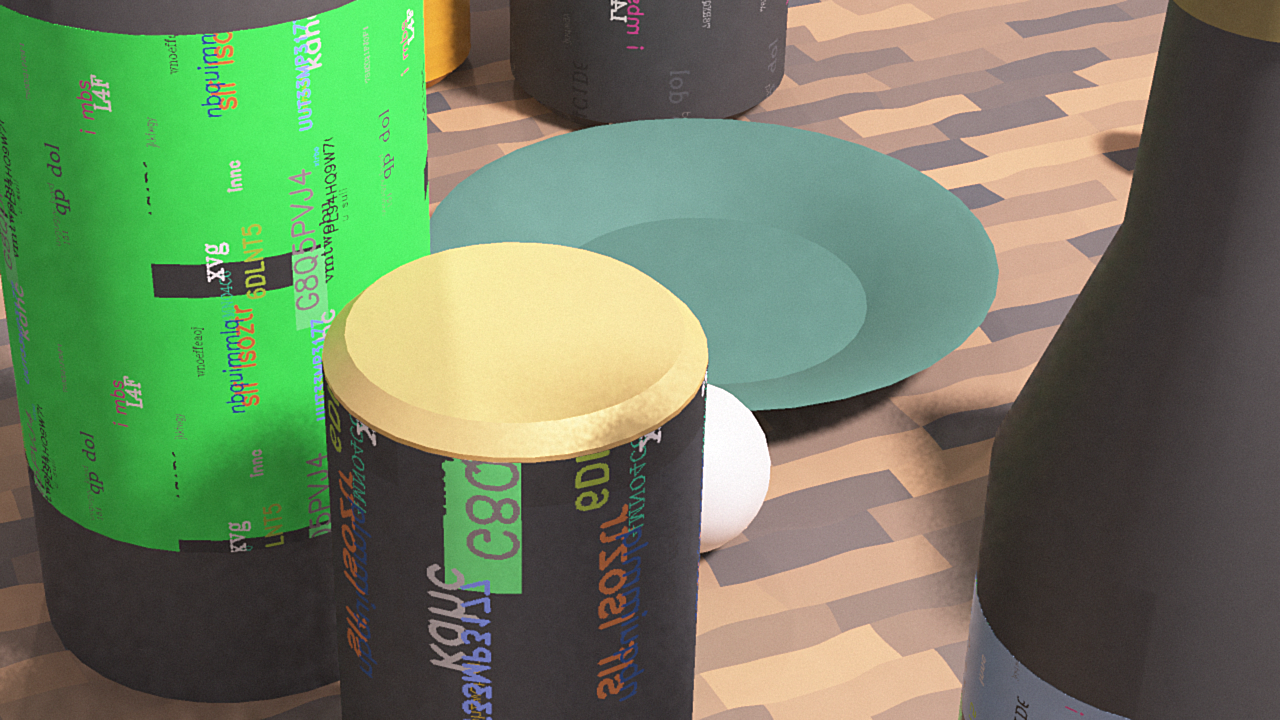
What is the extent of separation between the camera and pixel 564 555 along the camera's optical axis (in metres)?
0.403

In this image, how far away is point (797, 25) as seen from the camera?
80.9cm

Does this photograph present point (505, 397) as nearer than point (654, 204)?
Yes

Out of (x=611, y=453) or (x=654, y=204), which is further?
(x=654, y=204)

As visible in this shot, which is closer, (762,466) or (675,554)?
(675,554)

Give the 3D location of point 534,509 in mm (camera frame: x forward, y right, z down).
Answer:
(396, -17, 24)

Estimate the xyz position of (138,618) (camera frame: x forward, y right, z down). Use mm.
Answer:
(508, -104, 54)

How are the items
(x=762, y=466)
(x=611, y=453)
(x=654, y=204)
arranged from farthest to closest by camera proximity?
1. (x=654, y=204)
2. (x=762, y=466)
3. (x=611, y=453)

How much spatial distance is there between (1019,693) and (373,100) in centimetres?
17.8

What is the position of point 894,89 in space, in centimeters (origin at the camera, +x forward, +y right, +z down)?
(77.0, 8.0, -8.5)

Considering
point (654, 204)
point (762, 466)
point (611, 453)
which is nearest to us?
point (611, 453)

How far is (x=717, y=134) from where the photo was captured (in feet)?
2.314

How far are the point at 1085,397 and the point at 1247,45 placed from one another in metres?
0.056

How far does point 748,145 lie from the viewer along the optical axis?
2.306 ft

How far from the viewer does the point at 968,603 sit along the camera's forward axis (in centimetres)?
55.2

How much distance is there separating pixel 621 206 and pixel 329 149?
0.236 metres

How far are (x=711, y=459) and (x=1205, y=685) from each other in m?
0.212

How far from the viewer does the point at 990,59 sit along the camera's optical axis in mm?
790

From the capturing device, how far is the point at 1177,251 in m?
0.323

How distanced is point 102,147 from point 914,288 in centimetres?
26.4

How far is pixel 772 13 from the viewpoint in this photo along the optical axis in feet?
2.410

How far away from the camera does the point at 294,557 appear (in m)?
0.501

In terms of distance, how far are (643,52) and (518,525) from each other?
342mm
